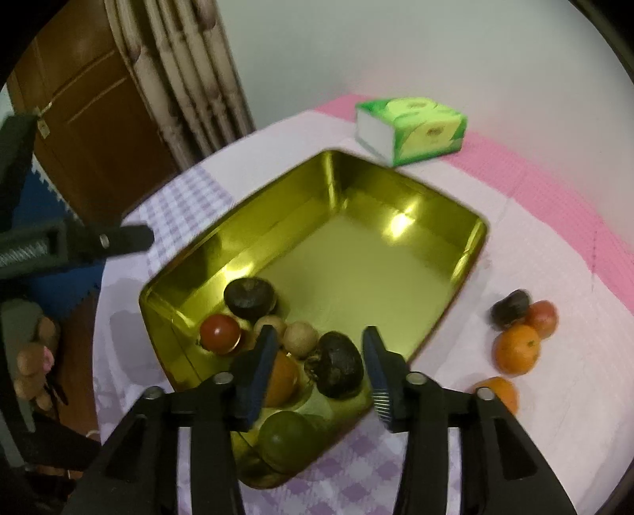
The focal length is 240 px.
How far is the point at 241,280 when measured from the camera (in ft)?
0.590

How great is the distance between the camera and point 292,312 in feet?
0.615

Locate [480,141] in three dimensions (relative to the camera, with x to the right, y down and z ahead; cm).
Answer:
(27.3, -22.0, 30.5)

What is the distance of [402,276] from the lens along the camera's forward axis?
191 millimetres

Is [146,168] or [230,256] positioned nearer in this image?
[230,256]

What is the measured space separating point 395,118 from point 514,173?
20.3 centimetres

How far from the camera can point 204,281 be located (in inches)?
8.28

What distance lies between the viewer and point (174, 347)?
0.529 feet

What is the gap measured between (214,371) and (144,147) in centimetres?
116.3

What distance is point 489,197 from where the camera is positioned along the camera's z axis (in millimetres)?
232

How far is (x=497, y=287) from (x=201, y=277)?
265 mm

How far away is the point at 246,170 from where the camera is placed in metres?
0.317

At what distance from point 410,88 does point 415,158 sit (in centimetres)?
23.8

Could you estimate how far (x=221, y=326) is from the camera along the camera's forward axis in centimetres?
16.1

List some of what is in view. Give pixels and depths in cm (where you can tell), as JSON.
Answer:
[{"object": "red tomato", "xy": [220, 333], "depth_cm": 15.8}, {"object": "dark fruit", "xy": [337, 365]}, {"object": "orange fruit", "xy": [281, 378], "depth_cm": 13.5}, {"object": "gold tin", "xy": [468, 254]}]

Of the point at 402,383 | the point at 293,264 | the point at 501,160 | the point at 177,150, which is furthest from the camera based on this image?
the point at 177,150

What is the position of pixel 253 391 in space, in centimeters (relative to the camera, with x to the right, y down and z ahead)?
(-2.1, 3.9, 7.1)

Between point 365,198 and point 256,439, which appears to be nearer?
point 256,439
